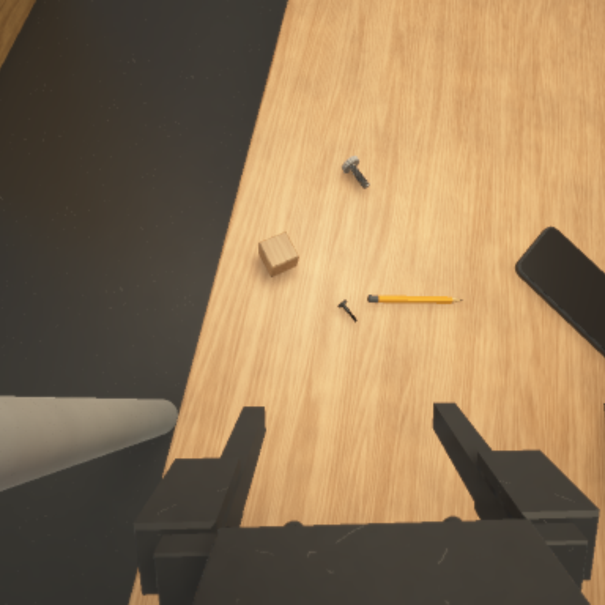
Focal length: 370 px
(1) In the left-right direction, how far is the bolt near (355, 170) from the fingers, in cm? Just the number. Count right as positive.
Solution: 2.2
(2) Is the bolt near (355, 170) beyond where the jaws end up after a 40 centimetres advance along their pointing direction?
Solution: no
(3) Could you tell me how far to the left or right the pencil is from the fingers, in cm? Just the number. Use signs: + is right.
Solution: 7.3
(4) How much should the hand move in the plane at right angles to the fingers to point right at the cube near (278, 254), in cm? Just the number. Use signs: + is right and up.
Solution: (-4.9, 5.6)
